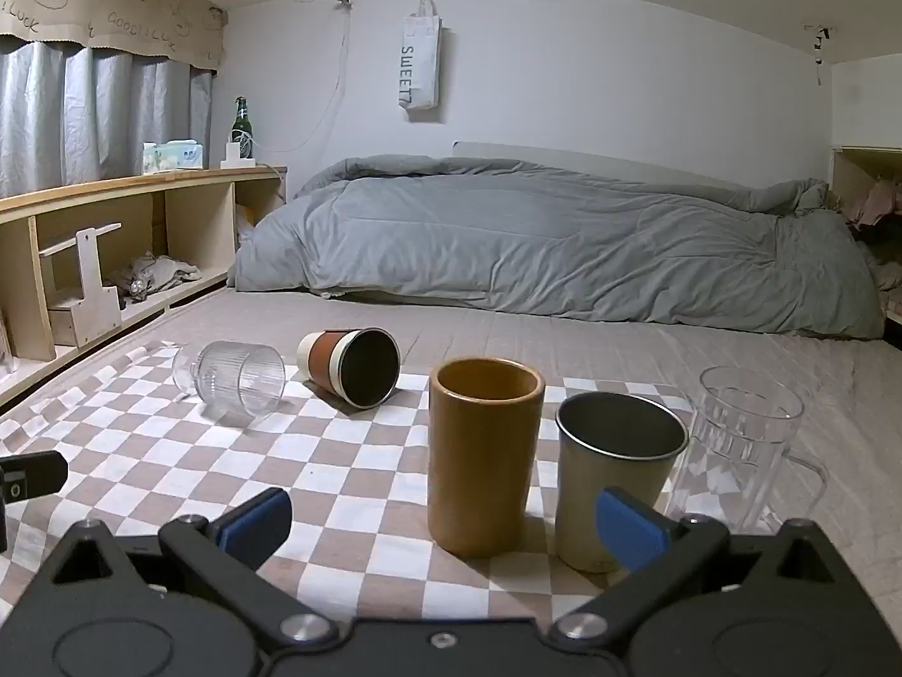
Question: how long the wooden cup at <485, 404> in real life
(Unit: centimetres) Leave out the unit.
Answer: 13.3

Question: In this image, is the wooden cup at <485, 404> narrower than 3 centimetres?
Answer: No.

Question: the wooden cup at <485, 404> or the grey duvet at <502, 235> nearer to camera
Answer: wooden cup

